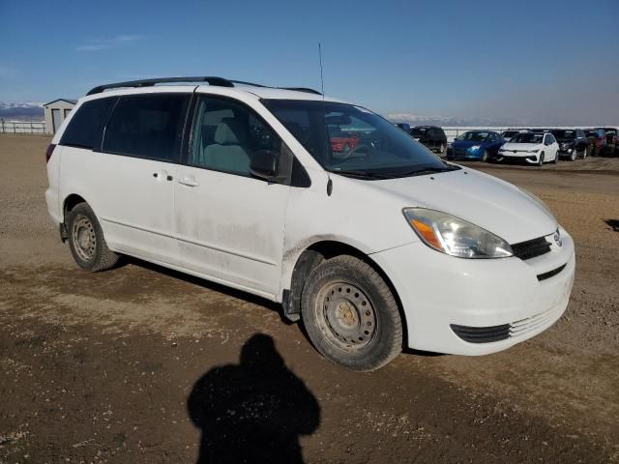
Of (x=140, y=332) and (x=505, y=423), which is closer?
(x=505, y=423)

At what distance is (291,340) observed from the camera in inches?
158

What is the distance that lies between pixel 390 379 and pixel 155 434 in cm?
150

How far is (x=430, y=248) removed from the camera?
3104 mm

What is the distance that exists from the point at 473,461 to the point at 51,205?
492 cm

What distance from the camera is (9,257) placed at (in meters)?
6.33

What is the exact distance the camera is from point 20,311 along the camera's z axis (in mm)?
4555

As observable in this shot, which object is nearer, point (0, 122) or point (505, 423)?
point (505, 423)

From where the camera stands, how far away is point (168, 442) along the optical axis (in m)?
2.76

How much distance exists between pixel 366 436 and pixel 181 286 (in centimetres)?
291

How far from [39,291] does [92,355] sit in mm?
1755

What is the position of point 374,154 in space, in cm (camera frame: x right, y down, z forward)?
(51, -61, 418)

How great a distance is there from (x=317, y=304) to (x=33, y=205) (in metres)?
8.52

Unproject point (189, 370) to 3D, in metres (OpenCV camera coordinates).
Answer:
(-0.80, 0.92, 3.52)

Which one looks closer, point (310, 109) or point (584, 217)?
point (310, 109)

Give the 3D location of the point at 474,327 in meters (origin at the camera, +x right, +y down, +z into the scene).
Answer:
(0.96, 0.56, 3.09)

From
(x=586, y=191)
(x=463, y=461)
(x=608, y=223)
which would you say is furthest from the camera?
(x=586, y=191)

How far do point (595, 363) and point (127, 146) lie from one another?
4202mm

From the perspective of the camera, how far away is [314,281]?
3619 mm

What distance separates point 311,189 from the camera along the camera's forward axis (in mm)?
3570

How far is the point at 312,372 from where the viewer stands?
3531 mm

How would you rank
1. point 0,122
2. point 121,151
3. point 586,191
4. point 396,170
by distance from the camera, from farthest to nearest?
point 0,122 > point 586,191 > point 121,151 > point 396,170

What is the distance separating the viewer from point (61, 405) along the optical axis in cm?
308
